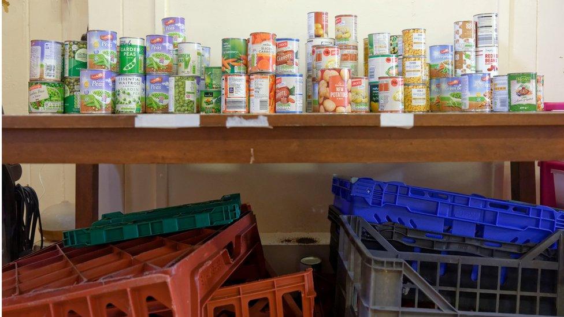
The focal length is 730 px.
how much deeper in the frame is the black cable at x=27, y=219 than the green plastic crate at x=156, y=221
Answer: It's 0.37 m deeper.
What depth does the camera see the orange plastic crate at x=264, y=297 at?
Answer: It's roughly 2.00 m from the lens.
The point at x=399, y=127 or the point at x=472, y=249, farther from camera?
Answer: The farther one is the point at x=472, y=249.
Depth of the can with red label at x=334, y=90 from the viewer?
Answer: Its depth is about 1.90 m.
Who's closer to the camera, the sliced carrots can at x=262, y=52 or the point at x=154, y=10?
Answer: The sliced carrots can at x=262, y=52 is closest.
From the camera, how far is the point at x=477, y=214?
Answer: Looks like 1.99 m.
